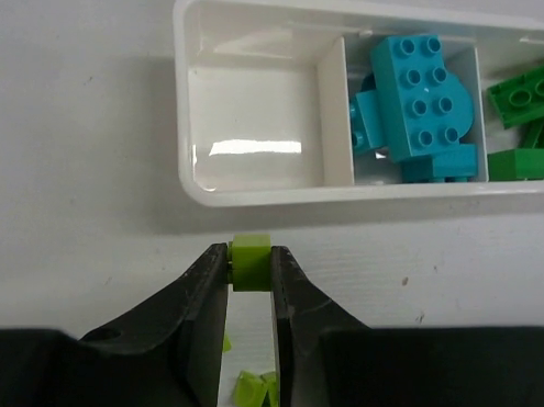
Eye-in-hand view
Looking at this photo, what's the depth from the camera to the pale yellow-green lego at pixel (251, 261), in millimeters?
It's about 144 mm away.
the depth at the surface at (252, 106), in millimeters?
Approximately 253 mm.
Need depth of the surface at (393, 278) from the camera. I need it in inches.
It's roughly 10.8 in from the lens.
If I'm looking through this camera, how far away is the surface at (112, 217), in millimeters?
The depth is 231 mm.
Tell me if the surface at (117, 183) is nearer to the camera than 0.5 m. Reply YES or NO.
YES
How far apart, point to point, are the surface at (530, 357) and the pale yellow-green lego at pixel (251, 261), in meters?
They're about 0.115 m apart.
